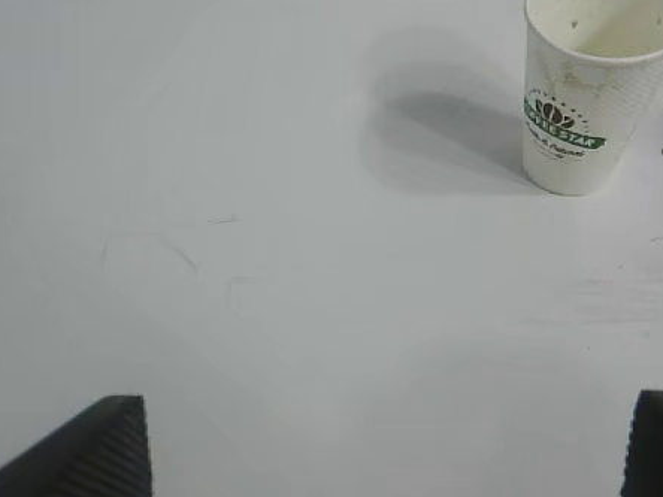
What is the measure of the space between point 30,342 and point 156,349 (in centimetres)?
7.0

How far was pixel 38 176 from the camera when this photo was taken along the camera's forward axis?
0.520m

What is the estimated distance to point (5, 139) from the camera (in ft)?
1.779

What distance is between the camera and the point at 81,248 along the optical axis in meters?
0.482

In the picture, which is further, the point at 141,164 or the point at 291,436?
the point at 141,164

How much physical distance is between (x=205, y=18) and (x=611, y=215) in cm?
34.1

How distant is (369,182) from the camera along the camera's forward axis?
496 millimetres

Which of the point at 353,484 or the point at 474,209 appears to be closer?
the point at 353,484

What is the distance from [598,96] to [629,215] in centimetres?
9.8

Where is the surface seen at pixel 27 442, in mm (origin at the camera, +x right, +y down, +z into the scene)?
(-154, 100, 409)

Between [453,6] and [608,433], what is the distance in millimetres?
357

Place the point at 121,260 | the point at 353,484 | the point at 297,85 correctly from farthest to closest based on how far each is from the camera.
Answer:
the point at 297,85, the point at 121,260, the point at 353,484

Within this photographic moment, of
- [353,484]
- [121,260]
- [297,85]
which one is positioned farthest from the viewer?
[297,85]

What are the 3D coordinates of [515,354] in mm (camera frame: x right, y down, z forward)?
(101, 58, 413)

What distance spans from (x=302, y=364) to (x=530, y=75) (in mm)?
204

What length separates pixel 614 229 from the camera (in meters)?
0.458

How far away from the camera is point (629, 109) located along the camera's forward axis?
16.11 inches

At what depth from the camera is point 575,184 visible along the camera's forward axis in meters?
0.468

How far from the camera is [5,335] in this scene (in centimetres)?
44.9

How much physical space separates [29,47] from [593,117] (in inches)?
16.44

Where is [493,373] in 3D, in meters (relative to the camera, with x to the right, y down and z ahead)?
(0.087, 0.067, 0.407)

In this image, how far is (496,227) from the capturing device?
46.7 centimetres

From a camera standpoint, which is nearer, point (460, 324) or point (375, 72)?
point (460, 324)
